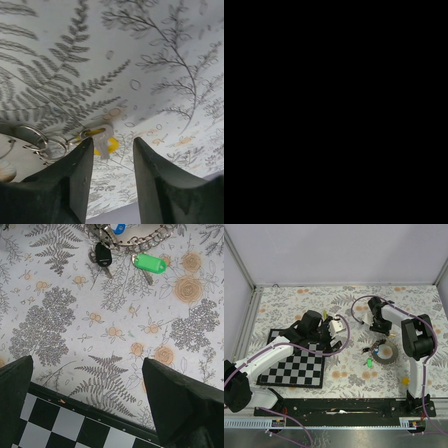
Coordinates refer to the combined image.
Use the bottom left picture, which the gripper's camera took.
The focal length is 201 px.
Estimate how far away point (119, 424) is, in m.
0.27
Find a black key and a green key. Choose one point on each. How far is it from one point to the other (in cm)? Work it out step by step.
Black key: pixel (104, 256), depth ≈ 29.3 cm
Green key: pixel (150, 263), depth ≈ 29.5 cm
Gap across the image ≈ 6.9 cm
Depth gap = 29.5 - 29.3 = 0.2 cm
Total distance = √(gap across the image² + depth gap²) = √(6.9² + 0.2²) = 6.9 cm
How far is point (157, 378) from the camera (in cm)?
12.1
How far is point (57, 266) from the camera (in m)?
0.31
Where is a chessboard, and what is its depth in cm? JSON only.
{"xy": [77, 427], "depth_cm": 27.0}
